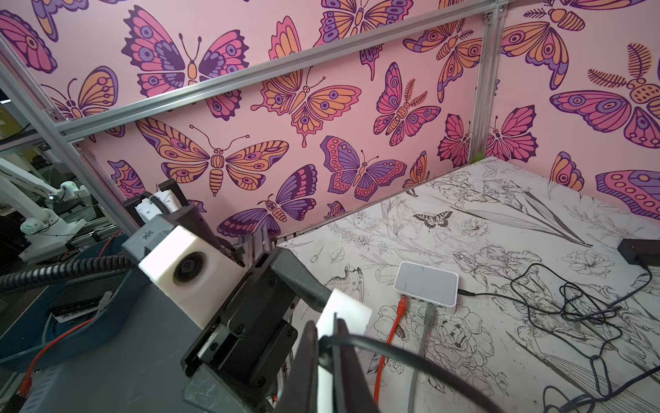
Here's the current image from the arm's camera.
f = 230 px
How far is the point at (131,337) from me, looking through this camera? 50.7 centimeters
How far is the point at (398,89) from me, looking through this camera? 62.0 centimeters
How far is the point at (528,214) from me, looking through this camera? 51.3 centimeters
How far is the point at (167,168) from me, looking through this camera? 56.0 centimeters
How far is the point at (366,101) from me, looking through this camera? 61.1 centimeters
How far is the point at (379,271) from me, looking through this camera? 49.5 centimeters
